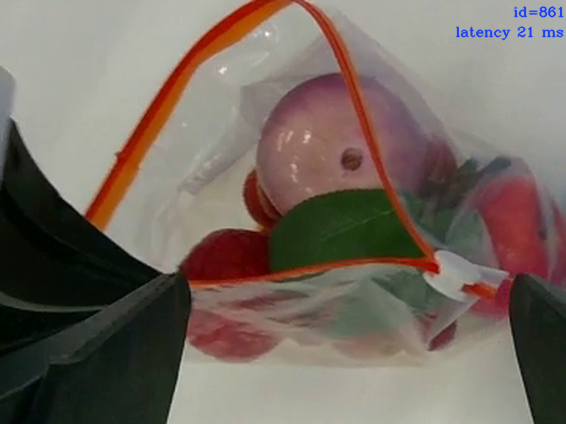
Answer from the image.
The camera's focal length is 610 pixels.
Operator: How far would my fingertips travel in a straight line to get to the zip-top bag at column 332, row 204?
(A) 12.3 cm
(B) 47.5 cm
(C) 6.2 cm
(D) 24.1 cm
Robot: A
